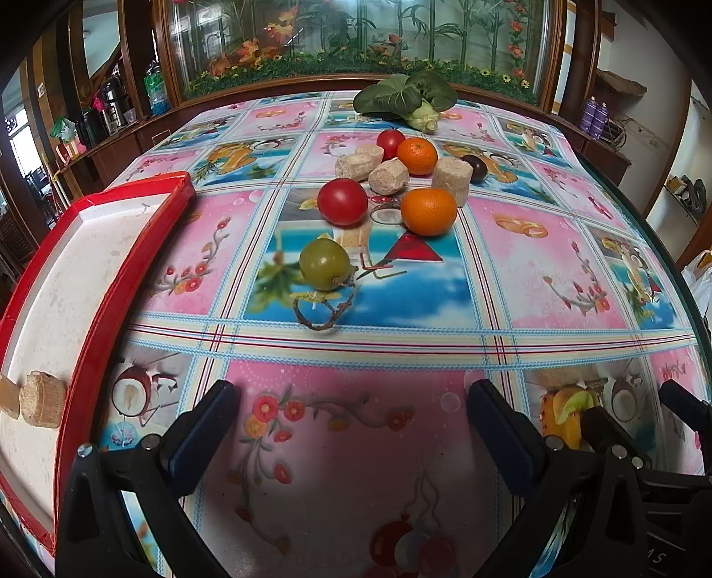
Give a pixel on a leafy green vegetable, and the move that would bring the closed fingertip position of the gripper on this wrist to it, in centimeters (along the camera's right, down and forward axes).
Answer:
[407,100], offset (7.2, -29.7, 14.1)

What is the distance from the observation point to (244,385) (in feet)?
0.37

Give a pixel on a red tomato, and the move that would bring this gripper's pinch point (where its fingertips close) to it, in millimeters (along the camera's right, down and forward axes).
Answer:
(342,201), offset (-5, -97, 25)

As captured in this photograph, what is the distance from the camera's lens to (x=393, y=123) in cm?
31.8

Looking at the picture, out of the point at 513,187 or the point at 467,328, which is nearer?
the point at 467,328

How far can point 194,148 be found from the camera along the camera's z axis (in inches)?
11.73

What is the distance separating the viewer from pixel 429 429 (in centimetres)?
10.1

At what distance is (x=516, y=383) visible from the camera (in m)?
0.11

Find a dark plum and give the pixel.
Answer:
(475,167)

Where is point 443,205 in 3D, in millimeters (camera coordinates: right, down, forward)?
(53, -59, 146)

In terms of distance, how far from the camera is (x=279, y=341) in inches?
4.96

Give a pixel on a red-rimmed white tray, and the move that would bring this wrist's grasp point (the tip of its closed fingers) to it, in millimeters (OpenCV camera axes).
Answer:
(133, 262), offset (-132, -61, -5)

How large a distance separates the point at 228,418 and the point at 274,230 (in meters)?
0.12

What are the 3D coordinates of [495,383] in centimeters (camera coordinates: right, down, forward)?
(6.7, 3.6, 11.2)

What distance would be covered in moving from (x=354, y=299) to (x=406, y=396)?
55 mm

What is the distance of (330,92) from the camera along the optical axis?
383 mm

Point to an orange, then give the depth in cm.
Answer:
[428, 211], 14.6 cm

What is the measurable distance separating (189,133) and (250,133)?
0.15m

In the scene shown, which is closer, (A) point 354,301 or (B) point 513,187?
(A) point 354,301

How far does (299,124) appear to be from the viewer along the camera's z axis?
1.050 feet

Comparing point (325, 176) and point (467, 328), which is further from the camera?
point (325, 176)

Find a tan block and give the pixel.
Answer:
(42, 399)

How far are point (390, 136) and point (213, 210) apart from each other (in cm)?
16.6
